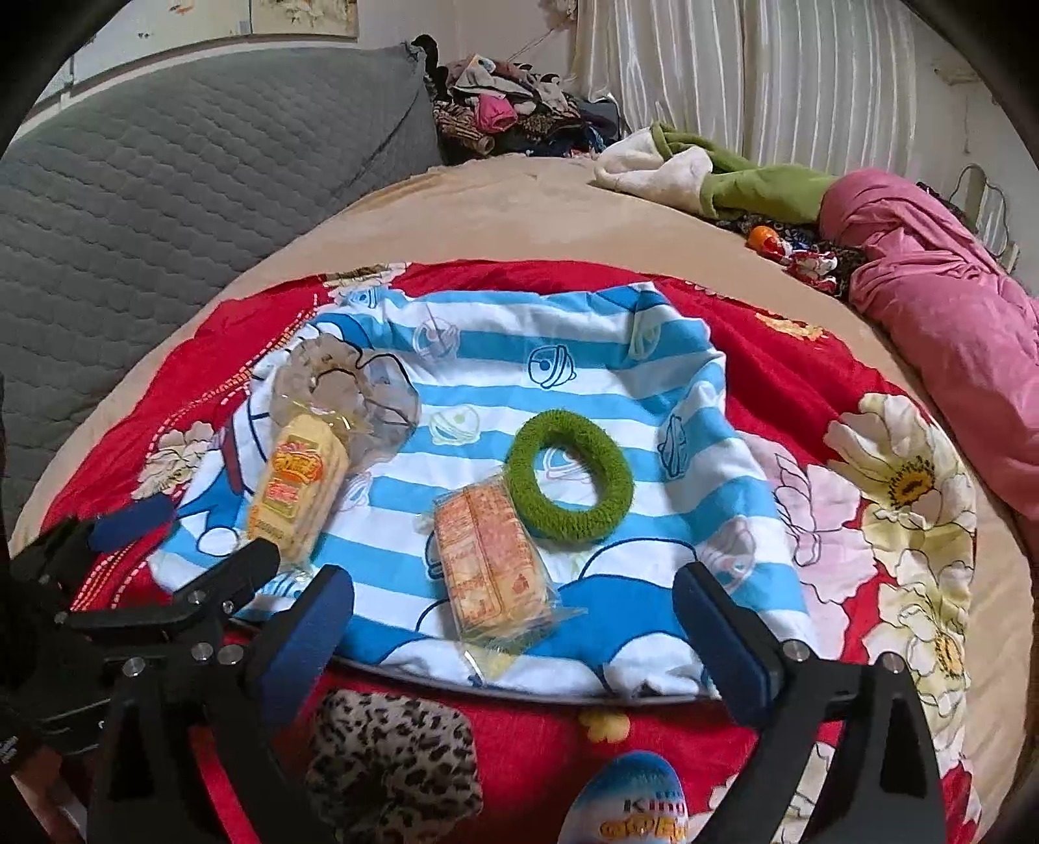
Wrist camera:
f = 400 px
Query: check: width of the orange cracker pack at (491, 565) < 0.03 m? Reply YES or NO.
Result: NO
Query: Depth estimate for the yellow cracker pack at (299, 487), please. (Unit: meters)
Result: 0.183
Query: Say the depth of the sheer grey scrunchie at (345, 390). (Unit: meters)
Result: 0.221
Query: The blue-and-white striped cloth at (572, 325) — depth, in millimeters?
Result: 267
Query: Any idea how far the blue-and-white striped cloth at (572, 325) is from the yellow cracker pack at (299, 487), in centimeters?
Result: 20.2
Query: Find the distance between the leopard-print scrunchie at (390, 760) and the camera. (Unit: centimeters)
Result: 11.0
